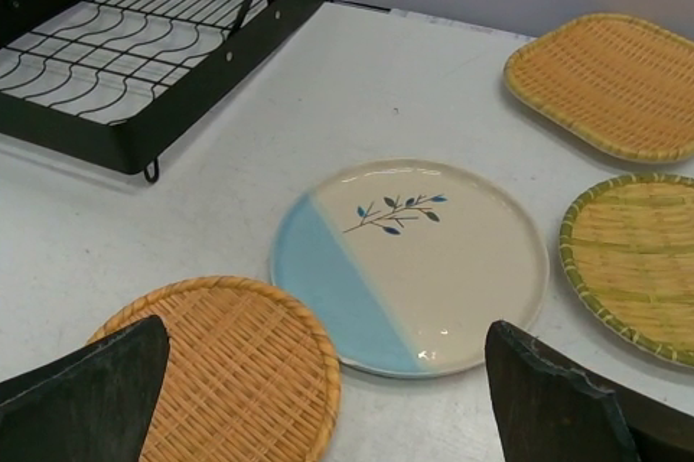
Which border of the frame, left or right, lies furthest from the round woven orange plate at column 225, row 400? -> right
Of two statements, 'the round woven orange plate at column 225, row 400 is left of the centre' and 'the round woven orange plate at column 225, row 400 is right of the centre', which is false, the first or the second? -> the second
